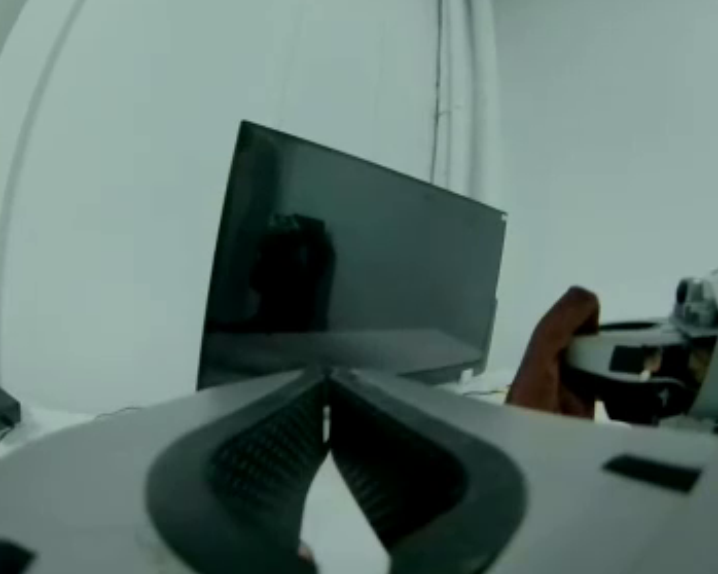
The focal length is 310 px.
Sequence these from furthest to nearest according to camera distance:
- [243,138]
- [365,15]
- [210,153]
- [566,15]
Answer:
[566,15] > [365,15] > [210,153] > [243,138]

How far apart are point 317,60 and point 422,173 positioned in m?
0.447

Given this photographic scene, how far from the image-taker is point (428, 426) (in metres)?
0.075

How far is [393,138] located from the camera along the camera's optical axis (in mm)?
798

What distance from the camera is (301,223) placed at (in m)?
0.397

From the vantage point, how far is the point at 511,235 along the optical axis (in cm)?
104.7

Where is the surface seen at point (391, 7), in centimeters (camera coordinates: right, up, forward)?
(12.7, 87.1, 73.3)

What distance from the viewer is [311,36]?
59.7cm

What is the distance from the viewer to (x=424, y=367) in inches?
24.03

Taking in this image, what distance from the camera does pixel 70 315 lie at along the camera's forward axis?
41.8 centimetres

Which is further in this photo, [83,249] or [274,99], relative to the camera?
[274,99]

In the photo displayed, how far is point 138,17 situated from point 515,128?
1213 millimetres

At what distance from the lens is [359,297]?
0.479 meters

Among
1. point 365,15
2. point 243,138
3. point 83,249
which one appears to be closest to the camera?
point 243,138

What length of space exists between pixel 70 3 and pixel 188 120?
1.105 feet

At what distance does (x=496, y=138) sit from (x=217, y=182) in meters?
0.936

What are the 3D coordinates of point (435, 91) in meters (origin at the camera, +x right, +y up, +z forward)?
(0.267, 0.634, 0.886)

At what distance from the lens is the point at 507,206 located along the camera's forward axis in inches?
41.45

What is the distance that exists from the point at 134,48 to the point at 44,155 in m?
0.264

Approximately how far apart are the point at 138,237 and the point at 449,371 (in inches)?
26.20

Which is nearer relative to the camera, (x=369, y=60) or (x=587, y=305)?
(x=587, y=305)

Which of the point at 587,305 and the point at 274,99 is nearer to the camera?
the point at 587,305

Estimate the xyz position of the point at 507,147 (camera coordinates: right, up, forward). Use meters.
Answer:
(0.569, 0.501, 1.036)
